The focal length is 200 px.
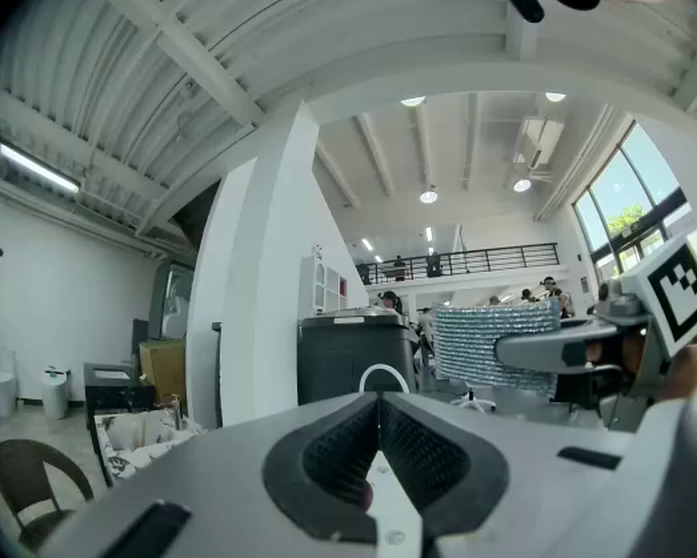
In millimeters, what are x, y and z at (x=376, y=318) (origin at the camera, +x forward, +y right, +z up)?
(841, 120, -174)

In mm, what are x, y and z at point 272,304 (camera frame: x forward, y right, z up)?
(776, -303, -98)

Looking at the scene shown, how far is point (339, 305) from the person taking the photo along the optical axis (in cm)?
295.7

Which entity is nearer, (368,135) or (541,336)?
(541,336)

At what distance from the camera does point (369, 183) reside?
6.431m

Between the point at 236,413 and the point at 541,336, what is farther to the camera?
the point at 236,413

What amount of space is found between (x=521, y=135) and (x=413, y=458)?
6.492m

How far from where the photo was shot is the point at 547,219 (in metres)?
4.598

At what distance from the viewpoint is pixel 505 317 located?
146 mm

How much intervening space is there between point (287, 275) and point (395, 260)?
6166 mm

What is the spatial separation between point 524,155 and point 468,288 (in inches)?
165.87

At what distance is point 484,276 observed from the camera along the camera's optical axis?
5229 millimetres

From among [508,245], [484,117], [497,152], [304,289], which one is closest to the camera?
[304,289]

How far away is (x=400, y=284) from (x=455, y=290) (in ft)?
5.802

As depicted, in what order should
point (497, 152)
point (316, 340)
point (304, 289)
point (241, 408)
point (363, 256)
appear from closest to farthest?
point (241, 408)
point (316, 340)
point (304, 289)
point (497, 152)
point (363, 256)

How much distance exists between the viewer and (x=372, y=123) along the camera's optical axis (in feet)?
14.412

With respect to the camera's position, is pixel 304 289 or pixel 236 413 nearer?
pixel 236 413

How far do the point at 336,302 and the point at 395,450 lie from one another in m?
2.820

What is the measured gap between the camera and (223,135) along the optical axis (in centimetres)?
146.6

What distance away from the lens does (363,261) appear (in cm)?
729.2

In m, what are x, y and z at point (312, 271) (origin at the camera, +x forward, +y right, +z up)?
(2.385, -0.431, 0.096)

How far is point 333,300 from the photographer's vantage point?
109.73 inches

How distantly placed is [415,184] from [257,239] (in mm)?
6651
